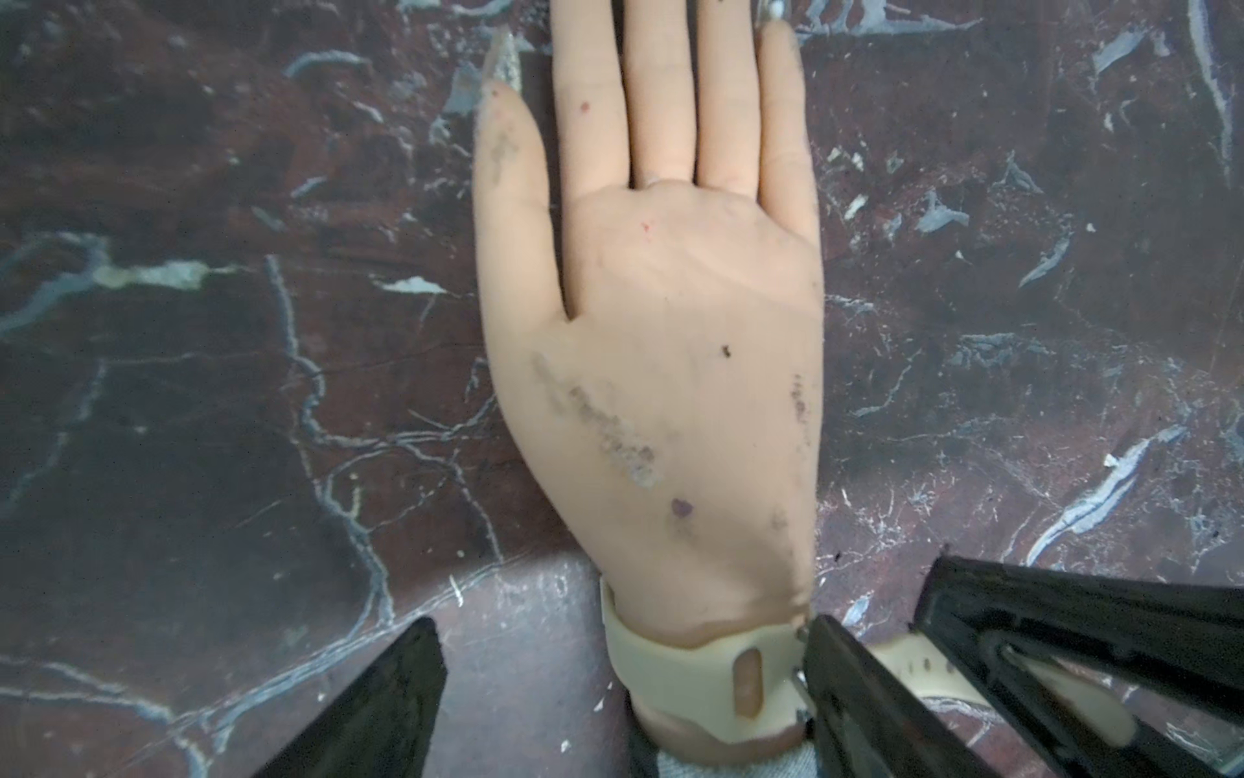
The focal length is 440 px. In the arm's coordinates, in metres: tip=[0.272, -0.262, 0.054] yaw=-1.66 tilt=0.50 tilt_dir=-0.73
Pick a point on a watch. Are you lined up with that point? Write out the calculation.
Watch: at (681, 681)
Where the gripper would land: (610, 614)
Error right in the image ≈ 0.014 m
Error up in the image ≈ -0.012 m
Image right, in the arm's axes = (cos(yaw), sin(yaw)) = (cos(-1.66), sin(-1.66)) = (-0.089, -0.996)
Image up, in the arm's axes = (-sin(yaw), cos(yaw)) = (0.996, -0.089)
Move = error right × image right + error up × image up = 0.014 × (-0.089, -0.996) + (-0.012) × (0.996, -0.089) = (-0.013, -0.013) m
New position = tip + move = (0.272, -0.262) + (-0.013, -0.013) = (0.259, -0.275) m
Length of the move = √((-0.013)² + (-0.013)²) = 0.018 m
Lined up (within 0.02 m)? 0.018 < 0.02, so yes
